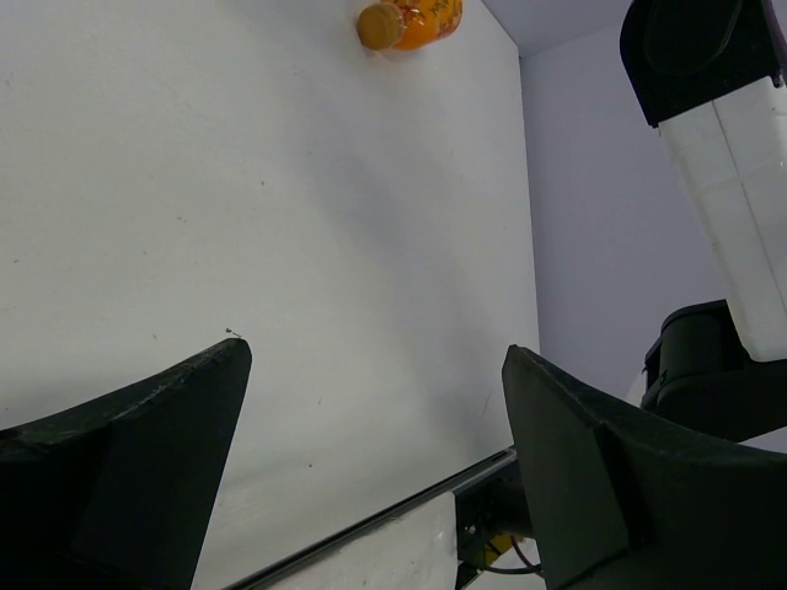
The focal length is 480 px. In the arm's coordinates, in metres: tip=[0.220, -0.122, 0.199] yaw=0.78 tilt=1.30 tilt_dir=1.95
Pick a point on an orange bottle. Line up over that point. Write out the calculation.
Orange bottle: at (406, 25)
Going straight down, the gripper lands at: (91, 370)
Error right in the picture ~ 0.226 m
Error up in the picture ~ 0.355 m
Picture right, in the arm's axes = (cos(yaw), sin(yaw)) = (cos(0.78), sin(0.78)) = (0.711, 0.703)
Picture up, in the arm's axes = (-sin(yaw), cos(yaw)) = (-0.703, 0.711)
Move = error right * picture right + error up * picture up = 0.226 * (0.711, 0.703) + 0.355 * (-0.703, 0.711) = (-0.089, 0.411) m
Goal = tip + move = (0.220, -0.122) + (-0.089, 0.411) = (0.131, 0.289) m
Length of the move = sqrt((-0.089)**2 + 0.411**2) = 0.421 m
Already lined up (within 0.02 m)? 0.421 >= 0.02, so no
